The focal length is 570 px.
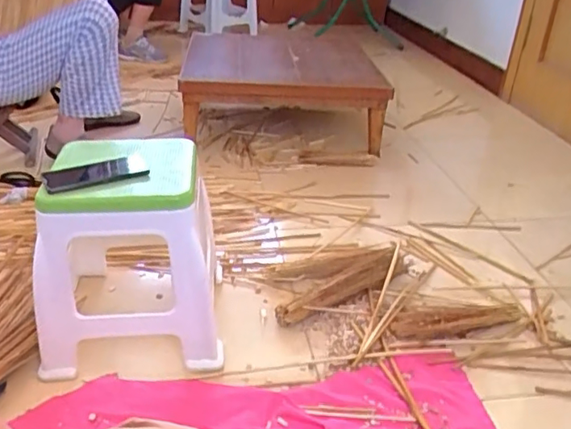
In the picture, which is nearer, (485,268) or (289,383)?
(289,383)

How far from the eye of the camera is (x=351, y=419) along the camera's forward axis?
3.082ft

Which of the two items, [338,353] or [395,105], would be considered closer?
[338,353]

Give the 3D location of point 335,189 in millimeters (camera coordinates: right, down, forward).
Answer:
(158, -78, 1815)

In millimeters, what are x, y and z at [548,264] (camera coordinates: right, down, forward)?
(644, 122, 1400)

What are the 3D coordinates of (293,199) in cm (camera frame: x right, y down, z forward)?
(2.5, -4.3, 166.1)

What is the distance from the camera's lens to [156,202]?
0.887 meters

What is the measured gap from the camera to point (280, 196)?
5.459ft

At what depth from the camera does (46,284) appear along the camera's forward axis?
915mm

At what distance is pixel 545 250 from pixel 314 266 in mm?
624

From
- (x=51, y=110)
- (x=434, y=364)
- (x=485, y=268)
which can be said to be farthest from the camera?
(x=51, y=110)

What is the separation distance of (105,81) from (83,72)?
0.195ft

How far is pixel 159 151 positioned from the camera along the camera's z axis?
1018mm

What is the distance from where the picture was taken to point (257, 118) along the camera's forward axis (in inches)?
92.81

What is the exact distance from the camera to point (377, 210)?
1.584 meters

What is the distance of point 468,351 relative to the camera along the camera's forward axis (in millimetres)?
1099

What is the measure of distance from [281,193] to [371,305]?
22.62 inches

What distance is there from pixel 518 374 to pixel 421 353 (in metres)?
0.179

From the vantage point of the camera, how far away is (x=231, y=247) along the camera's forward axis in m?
1.382

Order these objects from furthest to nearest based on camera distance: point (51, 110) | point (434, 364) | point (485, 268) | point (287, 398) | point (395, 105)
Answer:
point (395, 105) > point (51, 110) > point (485, 268) > point (434, 364) > point (287, 398)

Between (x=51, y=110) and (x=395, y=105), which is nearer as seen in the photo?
(x=51, y=110)

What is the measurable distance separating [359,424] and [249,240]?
1.980 ft

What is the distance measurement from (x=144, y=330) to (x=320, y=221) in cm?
68.7
